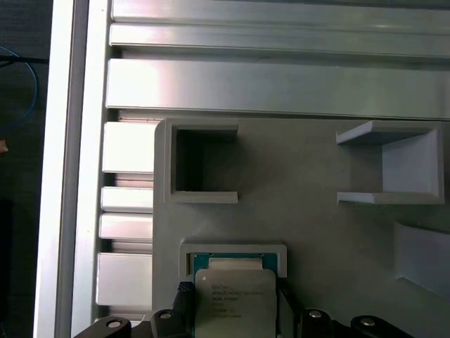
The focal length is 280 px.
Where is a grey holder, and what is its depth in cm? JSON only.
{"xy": [408, 151], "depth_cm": 14.2}
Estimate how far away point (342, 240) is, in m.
0.163
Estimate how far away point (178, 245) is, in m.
0.162
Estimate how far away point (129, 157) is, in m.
0.169
